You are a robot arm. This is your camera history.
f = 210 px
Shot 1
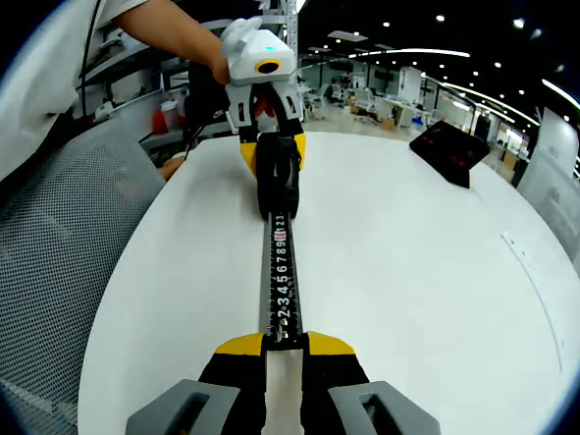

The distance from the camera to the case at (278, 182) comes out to 8.5 inches.
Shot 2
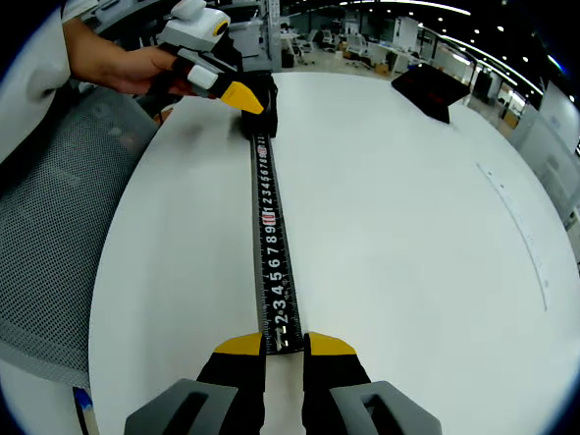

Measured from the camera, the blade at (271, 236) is 6.4 inches away.
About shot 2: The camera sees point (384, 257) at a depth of 6.3 inches.
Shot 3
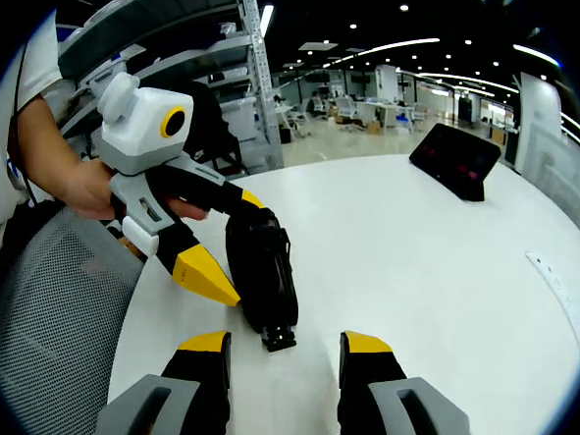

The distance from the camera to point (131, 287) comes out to 9.2 inches.
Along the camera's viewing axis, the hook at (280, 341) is 5.8 inches out.
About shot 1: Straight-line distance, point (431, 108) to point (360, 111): 88.6 inches.
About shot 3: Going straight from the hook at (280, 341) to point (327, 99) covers 226.2 inches.
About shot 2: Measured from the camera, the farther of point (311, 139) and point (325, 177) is point (311, 139).
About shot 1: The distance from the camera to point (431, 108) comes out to 158.3 inches.
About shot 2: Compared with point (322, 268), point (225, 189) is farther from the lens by 2.0 inches.
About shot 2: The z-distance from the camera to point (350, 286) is 5.8 inches.
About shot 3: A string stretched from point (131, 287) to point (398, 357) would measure 13.6 inches.
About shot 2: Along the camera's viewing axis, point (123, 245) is 6.5 inches out.
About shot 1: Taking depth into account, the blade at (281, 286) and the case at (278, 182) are 4.3 inches apart.
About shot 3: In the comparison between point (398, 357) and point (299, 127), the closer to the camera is point (398, 357).
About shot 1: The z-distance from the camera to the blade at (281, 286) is 5.9 inches.
